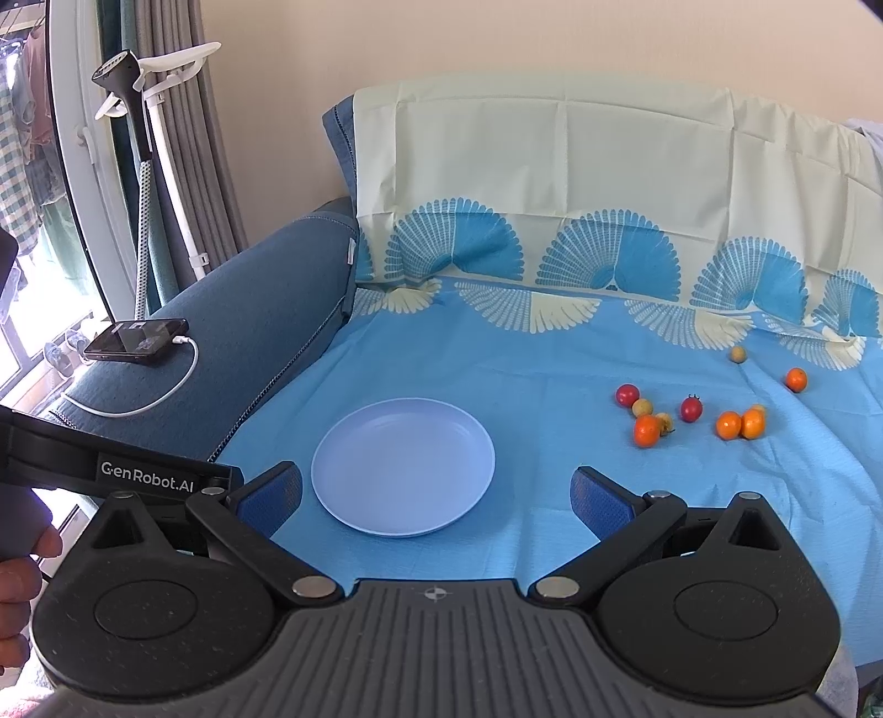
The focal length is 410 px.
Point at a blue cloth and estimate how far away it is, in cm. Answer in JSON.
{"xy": [541, 385], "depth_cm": 52.9}
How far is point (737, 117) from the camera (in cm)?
47.2
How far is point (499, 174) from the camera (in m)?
0.637
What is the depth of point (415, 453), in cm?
44.6
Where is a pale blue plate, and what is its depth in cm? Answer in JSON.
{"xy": [400, 467], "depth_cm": 43.3}
